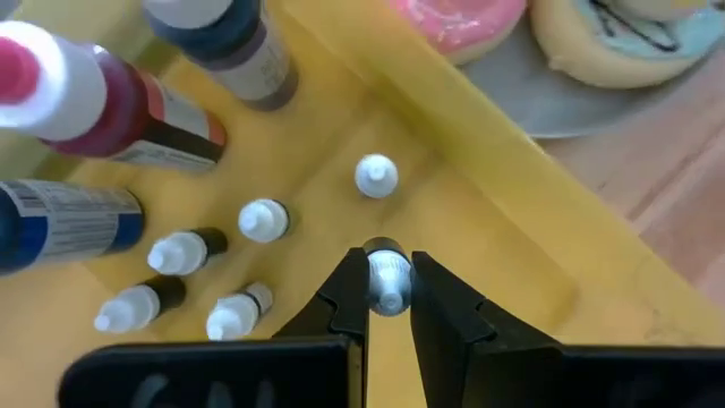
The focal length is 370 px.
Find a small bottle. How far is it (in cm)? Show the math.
Position in the image: (66, 221)
Edges: (71, 185), (71, 260)
Apparent size = 260 - 185 = 75 px
Real size ≈ 3.0 cm
Depth = focal length · real size / apparent size = 370 · 3.0 / 75 = 14.8 cm
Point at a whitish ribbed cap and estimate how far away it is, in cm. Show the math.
Position in the image: (376, 170)
Edges: (355, 176), (398, 176)
Apparent size = 398 - 355 = 43 px
Real size ≈ 1.7 cm
Depth = focal length · real size / apparent size = 370 · 1.7 / 43 = 14.6 cm
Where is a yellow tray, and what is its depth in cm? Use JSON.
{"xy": [489, 209], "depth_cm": 18.4}
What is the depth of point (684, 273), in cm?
18.3
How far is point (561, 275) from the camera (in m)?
0.183
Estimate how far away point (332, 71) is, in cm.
18.4
